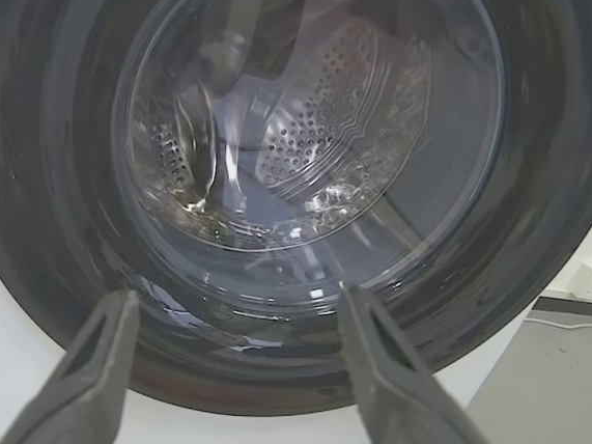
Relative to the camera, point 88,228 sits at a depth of 35 centimetres.
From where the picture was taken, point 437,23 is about 38 centimetres away.
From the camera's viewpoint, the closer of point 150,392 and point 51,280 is point 51,280.
